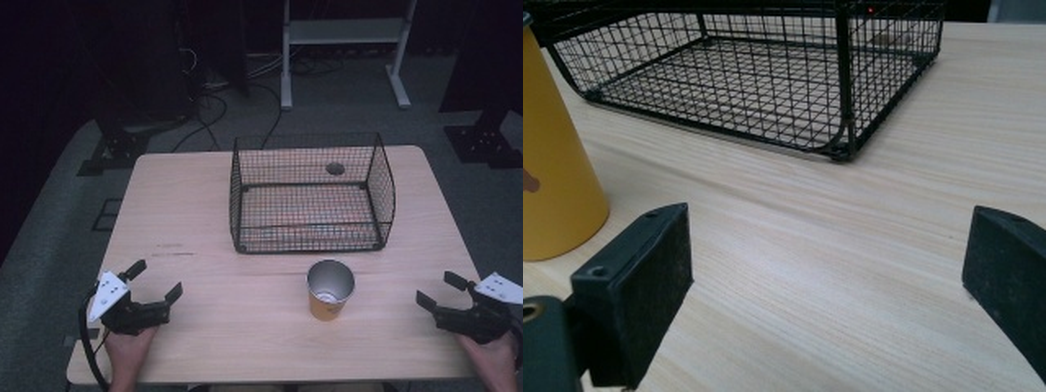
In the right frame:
**Question:** Give me the depth of pixel x=936, y=296. Measure in centimeters.
**Answer:** Approximately 15.4cm

**Question:** Give me the depth of pixel x=857, y=181. Measure in centimeters.
**Answer:** Approximately 22.1cm

**Question:** Give me the depth of pixel x=690, y=178. Measure in centimeters.
**Answer:** Approximately 24.8cm

**Question:** Give me the depth of pixel x=876, y=312. Measure in centimeters.
**Answer:** Approximately 15.2cm

**Question:** Give me the depth of pixel x=916, y=214. Measure in centimeters.
**Answer:** Approximately 19.3cm

**Question:** Give me the depth of pixel x=760, y=147. Measure in centimeters.
**Answer:** Approximately 26.7cm

